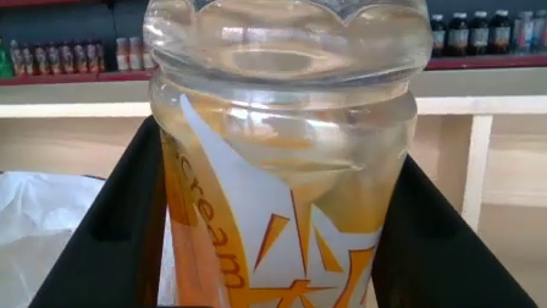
[request] i need the depth for point (86, 55)
Give it in centimetres. Digits only.
[reply] 173
[request] Need the closer of point (526, 234) and point (490, 58) to the camera.
[reply] point (526, 234)
[request] For this image, determine the depth of point (95, 110). Give it in centimetres. Digits only.
[reply] 48
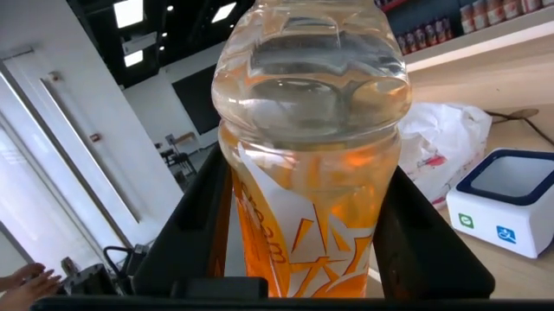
[request] i need the depth for point (105, 100)
Give it in centimetres. Digits only.
[reply] 266
[request] Need the closer of point (155, 185) and point (501, 41) to the camera.
[reply] point (501, 41)
[request] For this image, determine the depth of point (95, 126). Give it in centimetres. Digits only.
[reply] 265
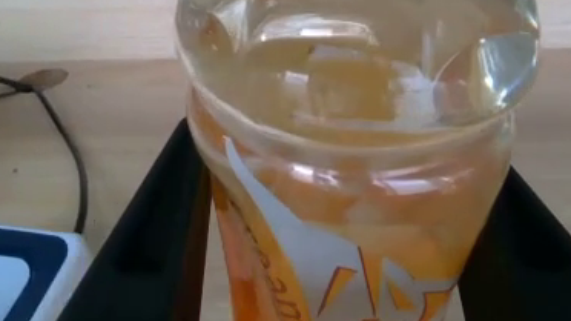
[request] i need the depth for point (94, 60)
Give it in centimetres. Digits only.
[reply] 50
[request] Need the closer of point (92, 237) and point (39, 2) to the camera.
[reply] point (92, 237)
[request] For this image, determine the depth of point (533, 172). Give it in centimetres. Digits only.
[reply] 32
